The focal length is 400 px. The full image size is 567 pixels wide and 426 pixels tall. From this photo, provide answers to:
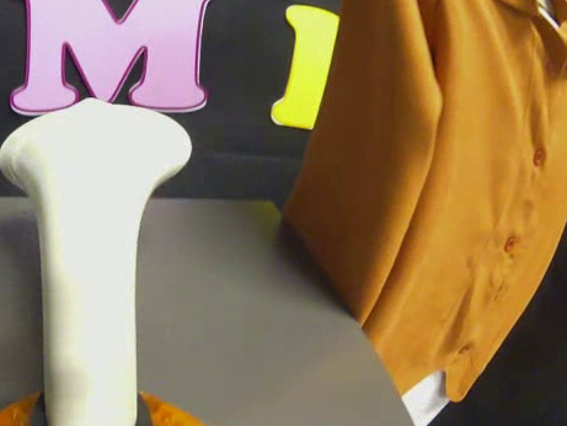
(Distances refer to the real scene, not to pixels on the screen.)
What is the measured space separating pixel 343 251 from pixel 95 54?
567mm

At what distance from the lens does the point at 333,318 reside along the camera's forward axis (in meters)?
0.298

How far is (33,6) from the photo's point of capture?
1.598 ft

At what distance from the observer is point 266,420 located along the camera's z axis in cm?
19.9

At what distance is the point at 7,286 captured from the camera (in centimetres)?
22.1

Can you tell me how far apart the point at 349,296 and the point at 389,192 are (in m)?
0.097

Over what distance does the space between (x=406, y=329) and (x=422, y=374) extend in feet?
0.502

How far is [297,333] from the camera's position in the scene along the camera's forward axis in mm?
272

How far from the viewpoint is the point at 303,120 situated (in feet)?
2.941

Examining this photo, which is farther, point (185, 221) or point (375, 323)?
point (185, 221)

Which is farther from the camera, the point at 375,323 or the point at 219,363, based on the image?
the point at 375,323

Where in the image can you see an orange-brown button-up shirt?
(450,127)

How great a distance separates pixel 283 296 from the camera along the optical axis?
1.000ft

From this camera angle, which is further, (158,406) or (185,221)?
(185,221)

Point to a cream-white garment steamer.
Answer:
[92,287]

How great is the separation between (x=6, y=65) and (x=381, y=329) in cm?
68.0

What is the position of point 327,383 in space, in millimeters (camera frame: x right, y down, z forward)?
(38, 119, 238)

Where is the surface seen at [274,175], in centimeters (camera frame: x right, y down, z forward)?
(-1.7, -9.6, 93.0)

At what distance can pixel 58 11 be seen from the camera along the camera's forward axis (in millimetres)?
516
